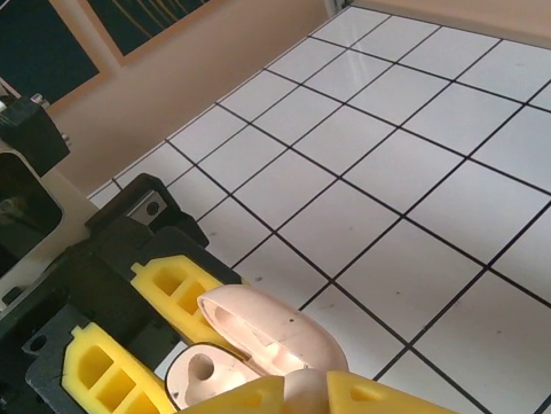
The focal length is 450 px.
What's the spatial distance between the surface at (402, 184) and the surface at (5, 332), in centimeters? 40.9 cm
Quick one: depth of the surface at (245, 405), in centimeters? 7.6 cm
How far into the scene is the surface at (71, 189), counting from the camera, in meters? 0.174 m
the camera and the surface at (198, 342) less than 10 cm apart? no
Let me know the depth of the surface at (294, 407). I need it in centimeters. 9.0 cm
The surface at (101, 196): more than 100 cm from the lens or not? no
